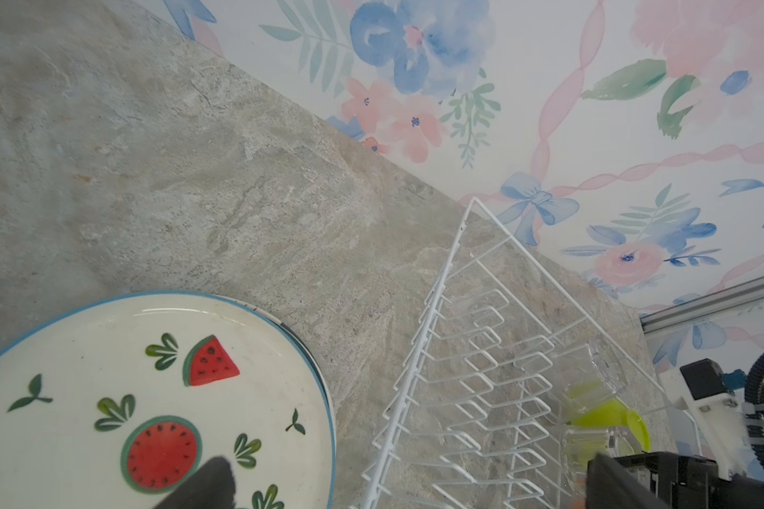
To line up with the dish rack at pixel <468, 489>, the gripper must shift right.
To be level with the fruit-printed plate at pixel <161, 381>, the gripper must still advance 12.2 cm.
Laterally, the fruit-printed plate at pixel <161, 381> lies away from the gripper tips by 16.1 cm to the left.
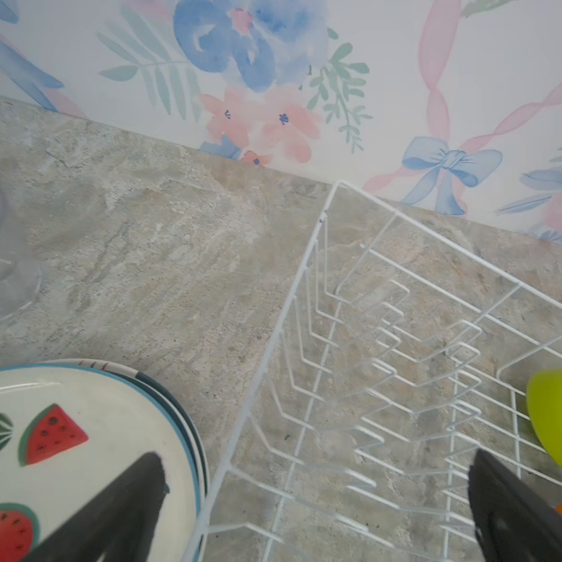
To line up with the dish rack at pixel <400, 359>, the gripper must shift right.
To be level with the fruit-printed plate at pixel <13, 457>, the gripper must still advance 7.1 cm.
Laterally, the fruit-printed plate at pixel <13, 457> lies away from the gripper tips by 18.7 cm to the left.
